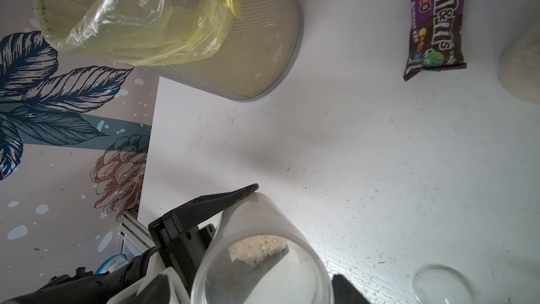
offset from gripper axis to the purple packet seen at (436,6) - right by 0.225 meters and up by 0.143 meters
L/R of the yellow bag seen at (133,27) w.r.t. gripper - left
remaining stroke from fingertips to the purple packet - 0.241 meters
